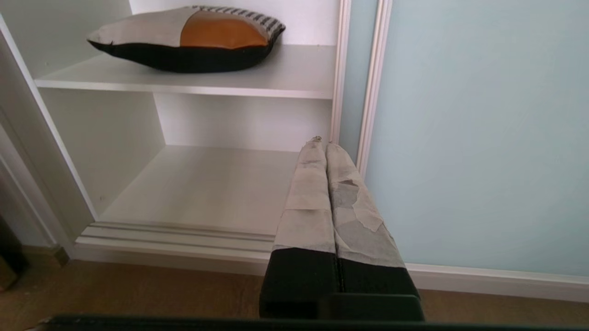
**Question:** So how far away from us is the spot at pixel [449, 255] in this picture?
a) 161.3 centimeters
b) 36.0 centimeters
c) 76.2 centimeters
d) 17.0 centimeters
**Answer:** c)

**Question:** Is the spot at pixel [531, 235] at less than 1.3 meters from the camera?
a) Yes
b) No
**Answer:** a)

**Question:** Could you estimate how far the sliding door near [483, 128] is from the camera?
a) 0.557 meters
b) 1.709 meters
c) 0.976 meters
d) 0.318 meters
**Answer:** a)

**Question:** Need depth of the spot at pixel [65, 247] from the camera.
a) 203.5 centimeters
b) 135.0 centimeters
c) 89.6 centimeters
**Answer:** c)

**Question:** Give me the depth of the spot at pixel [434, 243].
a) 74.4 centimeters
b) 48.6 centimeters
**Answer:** a)

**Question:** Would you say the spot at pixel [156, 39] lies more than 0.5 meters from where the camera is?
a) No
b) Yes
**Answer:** b)

